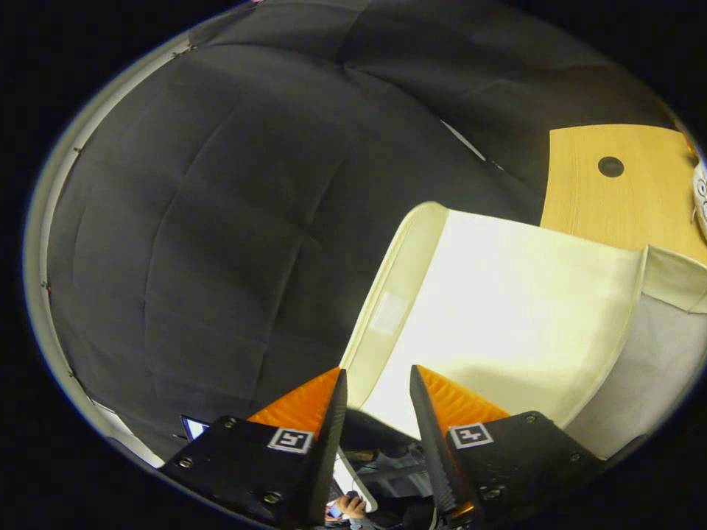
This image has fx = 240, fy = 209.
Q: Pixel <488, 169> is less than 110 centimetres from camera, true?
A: Yes
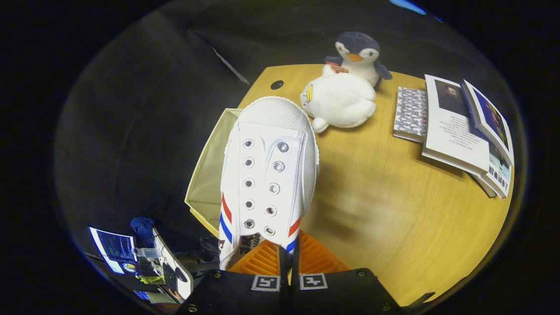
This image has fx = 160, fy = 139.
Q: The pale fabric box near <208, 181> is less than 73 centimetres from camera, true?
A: Yes
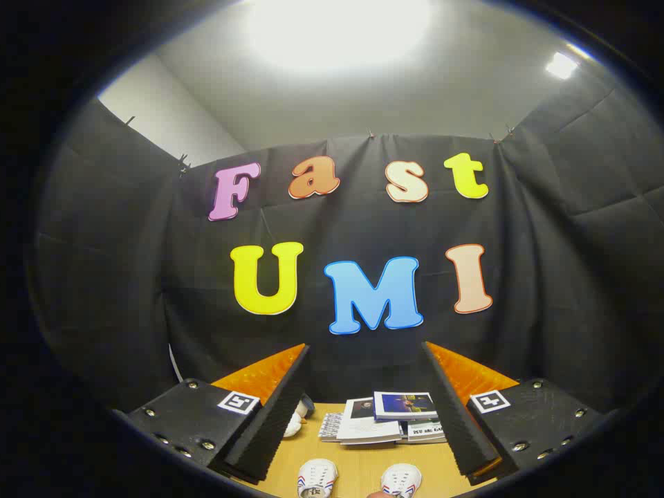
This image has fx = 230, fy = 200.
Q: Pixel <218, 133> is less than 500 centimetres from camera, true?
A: Yes
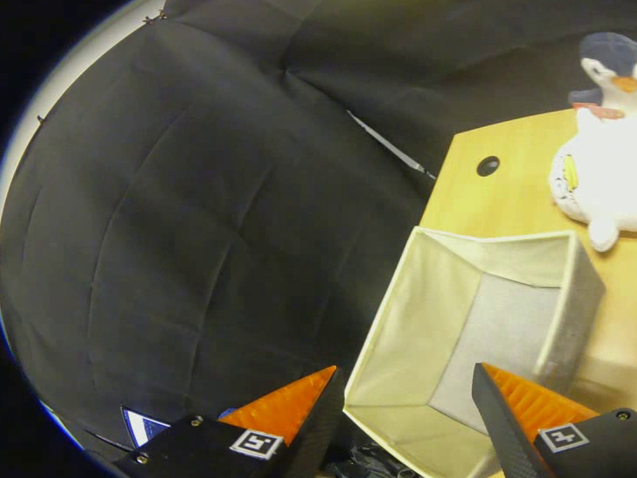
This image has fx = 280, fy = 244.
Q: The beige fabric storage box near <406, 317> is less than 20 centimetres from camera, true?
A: No
